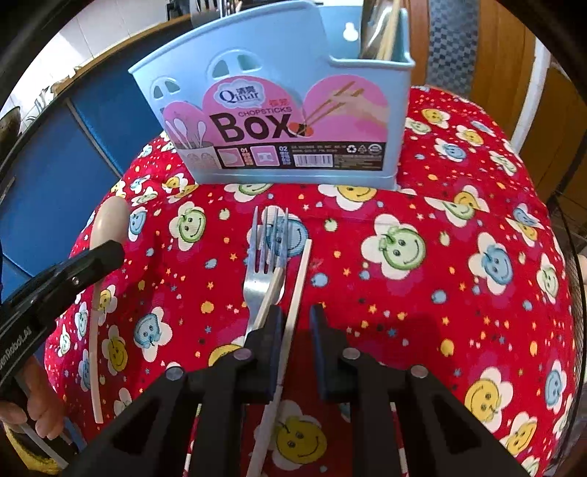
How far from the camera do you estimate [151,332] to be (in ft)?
0.425

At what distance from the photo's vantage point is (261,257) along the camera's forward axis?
13.9 centimetres

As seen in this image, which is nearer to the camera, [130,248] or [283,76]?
[283,76]

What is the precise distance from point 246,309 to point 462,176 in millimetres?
214

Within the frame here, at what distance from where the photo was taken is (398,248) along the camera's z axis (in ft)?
0.408

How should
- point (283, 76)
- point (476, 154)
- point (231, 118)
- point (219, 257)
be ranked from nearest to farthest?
1. point (283, 76)
2. point (231, 118)
3. point (219, 257)
4. point (476, 154)

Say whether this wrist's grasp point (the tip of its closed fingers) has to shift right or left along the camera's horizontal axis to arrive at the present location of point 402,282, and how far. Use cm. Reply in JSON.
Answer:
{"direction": "right", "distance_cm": 6.0}

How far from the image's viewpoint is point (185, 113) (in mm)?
121

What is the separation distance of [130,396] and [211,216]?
153 millimetres

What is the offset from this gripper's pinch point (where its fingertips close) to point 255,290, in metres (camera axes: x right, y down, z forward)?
(-0.024, -0.015, 0.004)

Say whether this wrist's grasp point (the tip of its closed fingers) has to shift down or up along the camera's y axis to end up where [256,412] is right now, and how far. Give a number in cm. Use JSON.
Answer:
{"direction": "down", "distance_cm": 4.9}

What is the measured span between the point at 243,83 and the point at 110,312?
7.91 inches

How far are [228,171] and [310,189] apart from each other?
72 mm

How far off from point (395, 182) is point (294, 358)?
14.5 cm

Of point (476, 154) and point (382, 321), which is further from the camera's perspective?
point (476, 154)

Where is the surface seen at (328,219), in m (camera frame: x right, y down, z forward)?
(0.022, -0.023, 0.142)

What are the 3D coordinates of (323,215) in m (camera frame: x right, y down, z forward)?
(0.019, -0.025, 0.143)

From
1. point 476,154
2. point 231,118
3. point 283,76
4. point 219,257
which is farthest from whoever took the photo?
point 476,154

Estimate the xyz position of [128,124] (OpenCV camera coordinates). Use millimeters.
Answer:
(-430, -338, 391)

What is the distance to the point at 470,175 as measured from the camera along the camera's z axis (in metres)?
0.156

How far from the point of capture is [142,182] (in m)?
0.231

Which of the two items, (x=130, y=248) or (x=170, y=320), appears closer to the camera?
(x=170, y=320)

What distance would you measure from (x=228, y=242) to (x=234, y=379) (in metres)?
0.101

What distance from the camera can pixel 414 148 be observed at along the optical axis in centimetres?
18.5

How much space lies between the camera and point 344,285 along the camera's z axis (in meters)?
0.125

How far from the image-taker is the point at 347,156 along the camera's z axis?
134mm

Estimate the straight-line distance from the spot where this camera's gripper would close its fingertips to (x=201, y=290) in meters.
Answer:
0.065
